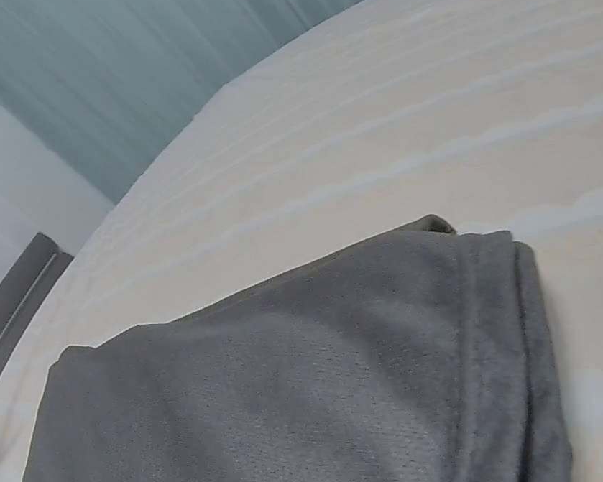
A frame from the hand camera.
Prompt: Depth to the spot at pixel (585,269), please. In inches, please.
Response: Approximately 4.1 inches

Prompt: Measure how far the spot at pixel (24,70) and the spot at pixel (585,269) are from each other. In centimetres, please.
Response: Approximately 247.3 centimetres

